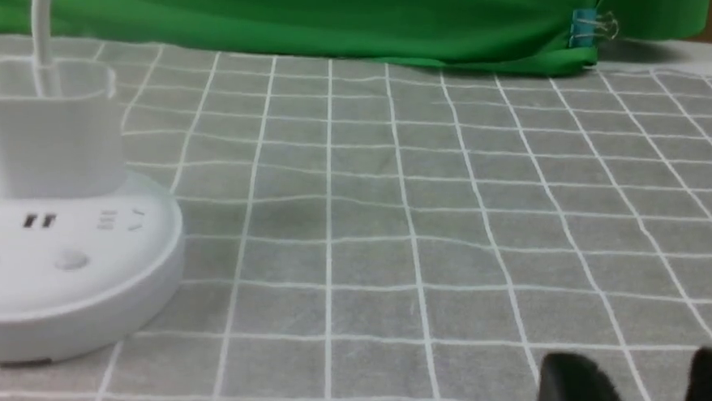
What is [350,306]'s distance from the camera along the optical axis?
1.228ft

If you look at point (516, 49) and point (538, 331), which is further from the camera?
point (516, 49)

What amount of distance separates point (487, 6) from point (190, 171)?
0.312 metres

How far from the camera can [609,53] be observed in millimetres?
714

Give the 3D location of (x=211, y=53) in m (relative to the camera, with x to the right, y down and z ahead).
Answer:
(-0.124, -0.126, 0.638)

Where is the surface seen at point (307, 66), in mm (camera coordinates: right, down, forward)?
(-41, -114, 631)

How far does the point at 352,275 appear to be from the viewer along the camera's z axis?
39.6 centimetres

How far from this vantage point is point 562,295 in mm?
395

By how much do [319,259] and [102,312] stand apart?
4.73 inches

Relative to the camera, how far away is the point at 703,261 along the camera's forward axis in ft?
1.407

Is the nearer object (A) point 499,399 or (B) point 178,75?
(A) point 499,399

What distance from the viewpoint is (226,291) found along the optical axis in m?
0.377

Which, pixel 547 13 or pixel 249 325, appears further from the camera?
pixel 547 13

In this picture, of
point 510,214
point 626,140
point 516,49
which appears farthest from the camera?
point 516,49

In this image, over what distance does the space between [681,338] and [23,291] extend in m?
0.314

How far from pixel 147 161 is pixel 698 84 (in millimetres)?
488

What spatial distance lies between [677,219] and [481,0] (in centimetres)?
26.8

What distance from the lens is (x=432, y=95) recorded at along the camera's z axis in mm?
601

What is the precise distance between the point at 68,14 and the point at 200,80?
5.60 inches

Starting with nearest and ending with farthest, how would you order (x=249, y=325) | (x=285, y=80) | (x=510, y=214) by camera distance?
(x=249, y=325) → (x=510, y=214) → (x=285, y=80)

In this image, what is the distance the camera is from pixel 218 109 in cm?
55.1

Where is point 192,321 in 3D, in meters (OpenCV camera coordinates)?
(-0.079, 0.058, 0.358)

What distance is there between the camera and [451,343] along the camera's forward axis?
0.357 meters
